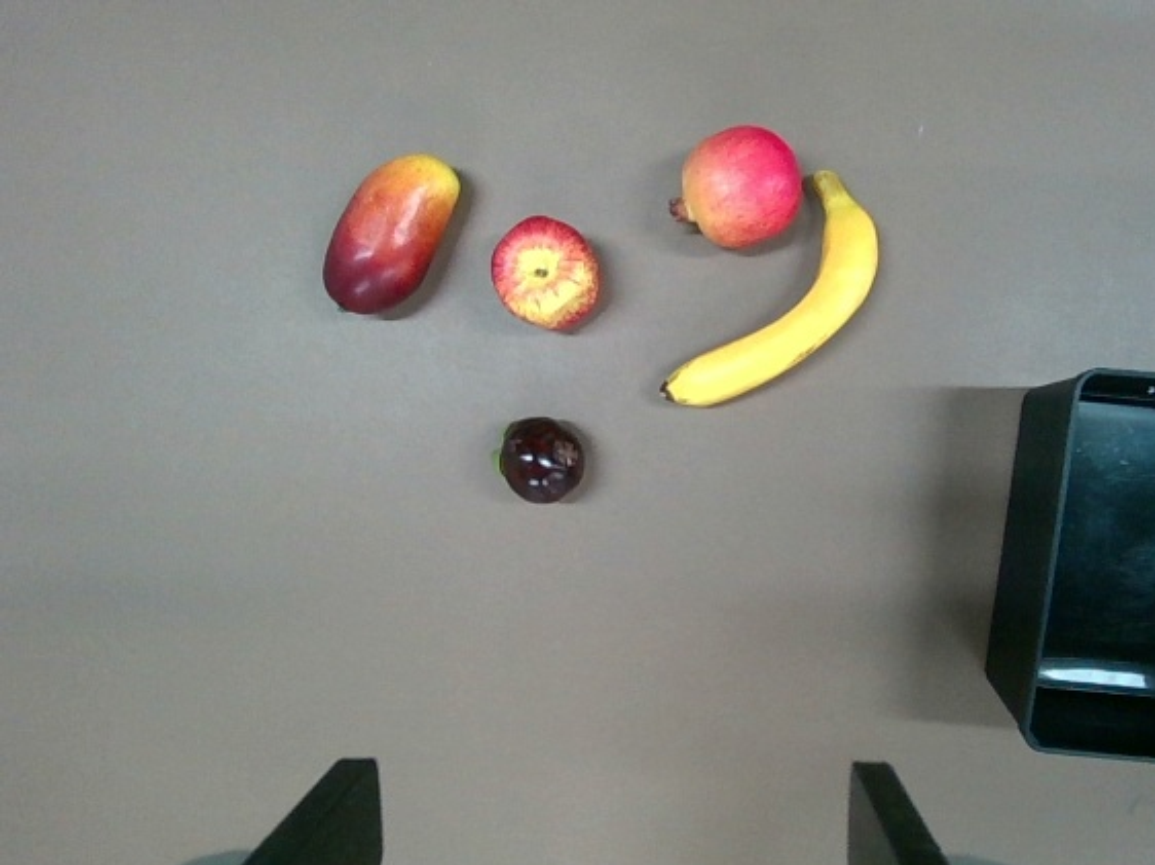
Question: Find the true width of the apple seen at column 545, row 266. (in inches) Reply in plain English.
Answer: Around 3 inches, I'd say.

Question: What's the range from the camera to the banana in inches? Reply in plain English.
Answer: Close to 22 inches.

